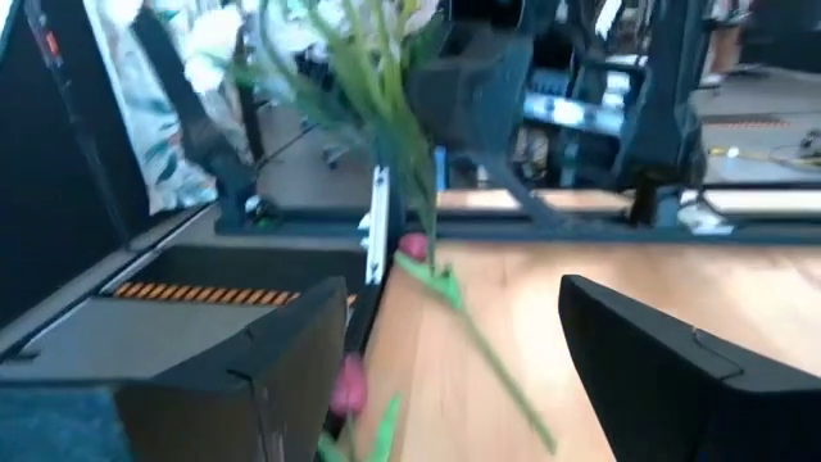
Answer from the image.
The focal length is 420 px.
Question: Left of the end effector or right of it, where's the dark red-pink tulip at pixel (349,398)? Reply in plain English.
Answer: Looks like left.

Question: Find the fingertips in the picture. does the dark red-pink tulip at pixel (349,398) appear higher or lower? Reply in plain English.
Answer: The dark red-pink tulip at pixel (349,398) is lower in the picture.

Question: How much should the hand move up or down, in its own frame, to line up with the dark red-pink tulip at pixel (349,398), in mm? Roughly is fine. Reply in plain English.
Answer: Move the gripper 188 millimeters down.

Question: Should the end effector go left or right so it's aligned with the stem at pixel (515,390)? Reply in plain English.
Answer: Right, I think.

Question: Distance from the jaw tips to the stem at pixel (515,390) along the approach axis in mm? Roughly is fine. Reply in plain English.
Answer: 185 millimeters along the approach axis.

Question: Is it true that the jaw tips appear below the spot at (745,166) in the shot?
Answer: Yes.

